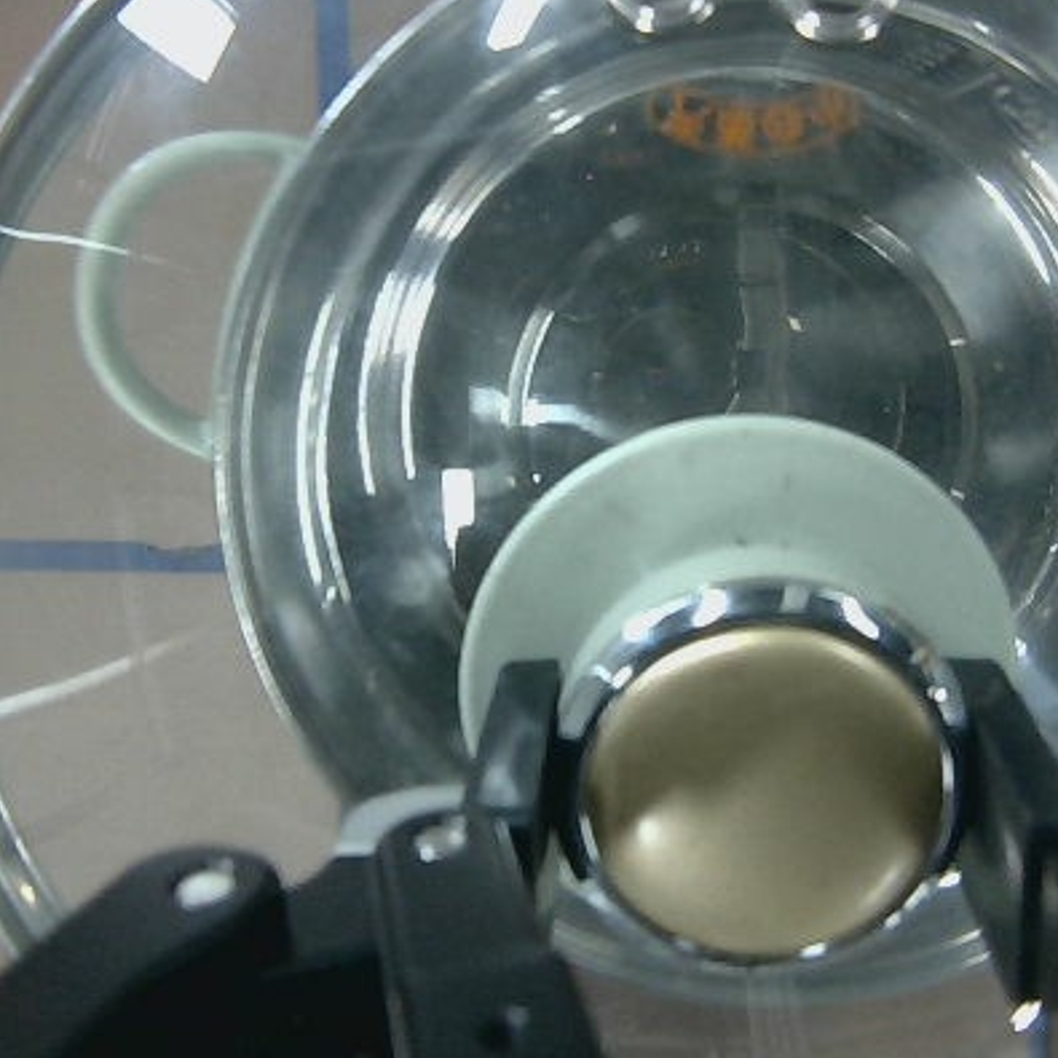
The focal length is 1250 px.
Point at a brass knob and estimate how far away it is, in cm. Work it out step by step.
Location: (762, 791)
Edges: (582, 792), (944, 792)
Span in the image = 944 - 582 = 362 px
Actual span ≈ 3.8 cm
Distance from the camera = focal length · actual span / span in the image = 1250 · 3.8 / 362 = 13.1 cm
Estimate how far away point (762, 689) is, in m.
0.129
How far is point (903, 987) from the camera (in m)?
0.232
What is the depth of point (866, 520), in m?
0.148
